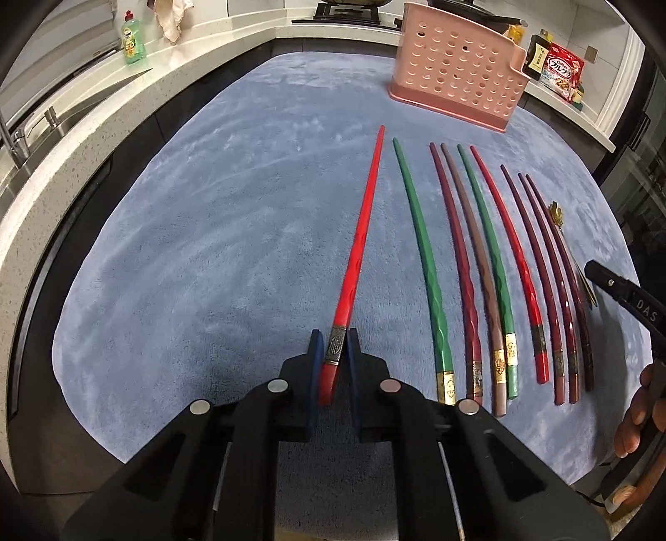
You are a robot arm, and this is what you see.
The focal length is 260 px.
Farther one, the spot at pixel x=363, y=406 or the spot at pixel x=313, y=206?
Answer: the spot at pixel x=313, y=206
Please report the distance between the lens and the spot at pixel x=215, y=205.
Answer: 16.4 centimeters
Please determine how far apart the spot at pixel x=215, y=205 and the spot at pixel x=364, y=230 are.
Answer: 10.4 centimeters
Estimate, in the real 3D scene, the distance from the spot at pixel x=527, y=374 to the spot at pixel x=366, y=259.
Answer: 13.1 centimeters
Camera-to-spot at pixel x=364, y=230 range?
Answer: 16.0 centimeters
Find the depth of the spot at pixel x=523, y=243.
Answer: 17.0 centimeters
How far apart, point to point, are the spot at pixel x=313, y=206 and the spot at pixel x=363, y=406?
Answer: 13.1 centimeters
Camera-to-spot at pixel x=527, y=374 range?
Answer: 11.8 centimeters
